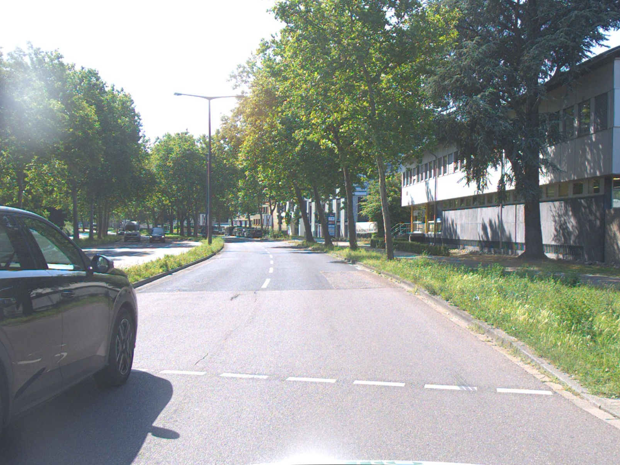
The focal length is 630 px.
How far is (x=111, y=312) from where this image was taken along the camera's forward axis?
6.04 m

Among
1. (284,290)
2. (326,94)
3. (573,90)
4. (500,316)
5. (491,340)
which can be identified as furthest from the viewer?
(573,90)

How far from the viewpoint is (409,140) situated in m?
23.9

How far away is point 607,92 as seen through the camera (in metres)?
26.5

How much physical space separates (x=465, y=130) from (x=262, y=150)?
72.4 feet

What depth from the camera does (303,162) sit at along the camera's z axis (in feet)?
156

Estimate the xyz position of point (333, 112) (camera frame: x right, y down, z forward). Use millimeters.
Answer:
(1008, -4808, 26145)

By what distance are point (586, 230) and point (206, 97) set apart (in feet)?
98.2

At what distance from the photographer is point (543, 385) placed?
599 cm

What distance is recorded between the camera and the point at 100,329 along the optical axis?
5.51 m

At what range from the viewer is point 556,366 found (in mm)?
6509

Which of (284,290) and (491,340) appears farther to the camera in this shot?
(284,290)

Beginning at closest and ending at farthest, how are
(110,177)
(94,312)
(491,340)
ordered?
(94,312)
(491,340)
(110,177)

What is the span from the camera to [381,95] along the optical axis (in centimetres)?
2316

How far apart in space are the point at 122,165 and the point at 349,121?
4237 cm

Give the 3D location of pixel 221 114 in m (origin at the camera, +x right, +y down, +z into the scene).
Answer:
(-8.82, -11.24, 63.10)

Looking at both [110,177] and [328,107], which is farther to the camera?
[110,177]

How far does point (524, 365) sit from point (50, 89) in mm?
46959

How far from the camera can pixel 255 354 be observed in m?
7.62

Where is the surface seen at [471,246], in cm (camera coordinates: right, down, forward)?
(1192, 99, 4569)

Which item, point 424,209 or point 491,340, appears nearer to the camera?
point 491,340

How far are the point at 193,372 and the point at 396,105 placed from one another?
21.3 metres

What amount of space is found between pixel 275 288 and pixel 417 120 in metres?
10.0
